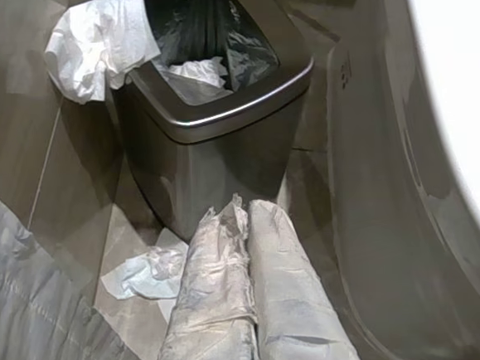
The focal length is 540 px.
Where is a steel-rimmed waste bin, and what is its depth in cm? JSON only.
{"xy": [206, 143], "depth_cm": 54.6}
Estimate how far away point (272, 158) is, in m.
0.631
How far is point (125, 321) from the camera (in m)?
0.782
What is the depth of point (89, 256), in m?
0.760
